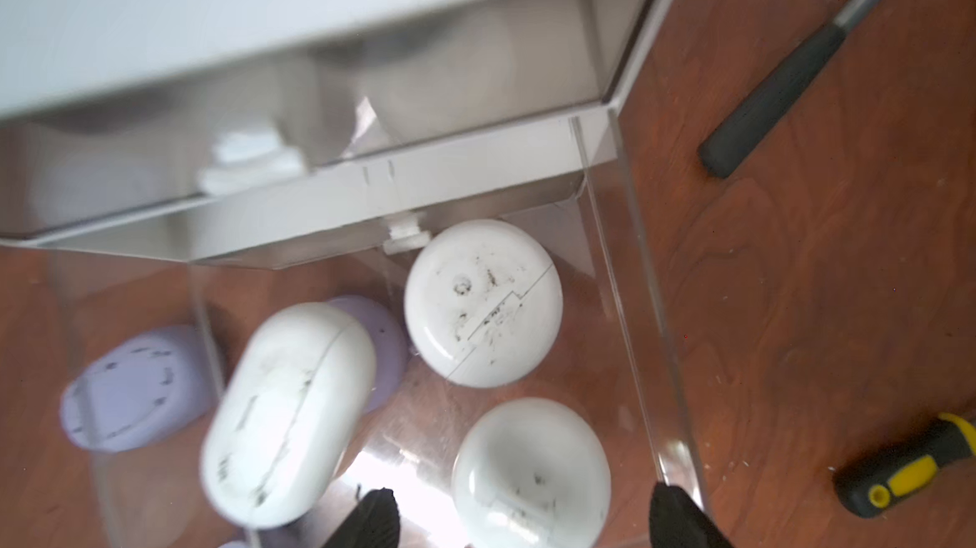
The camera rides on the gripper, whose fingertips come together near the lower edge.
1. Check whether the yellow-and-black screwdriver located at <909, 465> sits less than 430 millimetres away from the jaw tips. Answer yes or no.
Yes.
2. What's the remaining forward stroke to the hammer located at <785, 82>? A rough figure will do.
Approximately 14 centimetres.
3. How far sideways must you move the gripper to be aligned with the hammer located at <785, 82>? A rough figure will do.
11 centimetres to the right.
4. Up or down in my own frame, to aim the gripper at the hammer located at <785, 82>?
Up.
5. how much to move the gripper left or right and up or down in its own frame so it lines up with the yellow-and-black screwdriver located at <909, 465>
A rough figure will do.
16 centimetres to the right, 6 centimetres down.
